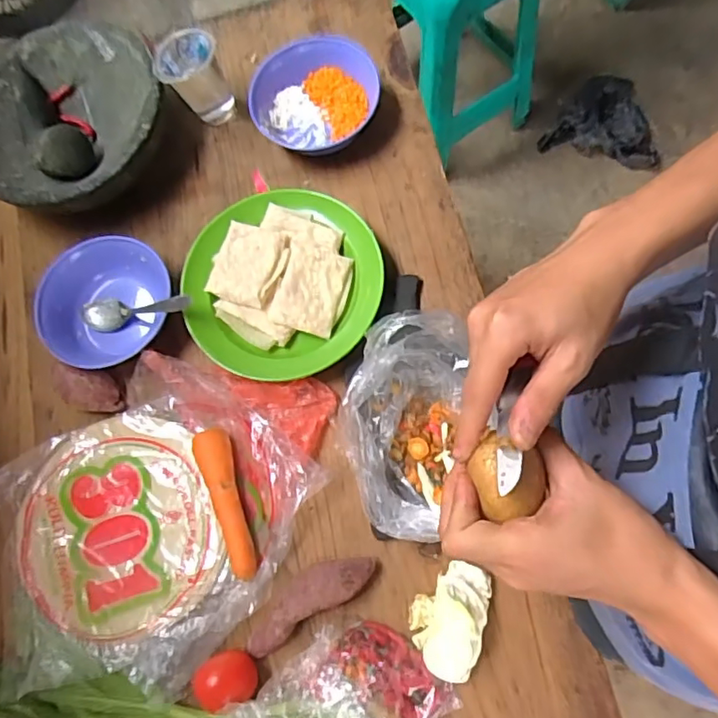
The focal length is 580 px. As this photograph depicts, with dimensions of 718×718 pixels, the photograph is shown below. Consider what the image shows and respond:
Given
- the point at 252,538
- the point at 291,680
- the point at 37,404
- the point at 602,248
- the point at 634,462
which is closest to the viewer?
the point at 602,248

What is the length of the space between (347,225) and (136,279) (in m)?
0.268

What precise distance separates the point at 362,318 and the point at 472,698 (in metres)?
0.376

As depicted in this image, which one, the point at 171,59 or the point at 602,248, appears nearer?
the point at 602,248

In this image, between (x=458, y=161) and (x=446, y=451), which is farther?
(x=458, y=161)

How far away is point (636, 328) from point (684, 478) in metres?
0.135

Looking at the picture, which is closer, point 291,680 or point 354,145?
point 291,680

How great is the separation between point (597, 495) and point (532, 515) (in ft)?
0.124

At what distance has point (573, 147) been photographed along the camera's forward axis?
172.5 cm

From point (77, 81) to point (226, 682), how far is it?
75.1cm

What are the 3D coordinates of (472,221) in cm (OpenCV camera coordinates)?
(33.6, -40.5, 171.4)

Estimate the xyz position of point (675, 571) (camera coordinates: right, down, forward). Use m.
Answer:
(0.167, 0.112, 0.301)

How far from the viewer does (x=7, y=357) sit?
2.318ft

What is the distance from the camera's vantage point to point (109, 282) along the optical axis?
0.694 meters

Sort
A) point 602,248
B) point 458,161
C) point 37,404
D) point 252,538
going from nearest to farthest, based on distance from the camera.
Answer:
1. point 602,248
2. point 252,538
3. point 37,404
4. point 458,161

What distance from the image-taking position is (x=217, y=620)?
1.829ft

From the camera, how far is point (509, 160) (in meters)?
1.814

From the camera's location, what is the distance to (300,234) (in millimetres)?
653

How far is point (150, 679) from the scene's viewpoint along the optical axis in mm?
554

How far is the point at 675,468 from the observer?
338mm

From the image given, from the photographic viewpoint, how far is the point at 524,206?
1.726 metres

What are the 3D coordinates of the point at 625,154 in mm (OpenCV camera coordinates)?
(778, -597, 1693)

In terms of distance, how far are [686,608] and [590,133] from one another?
1.660 metres
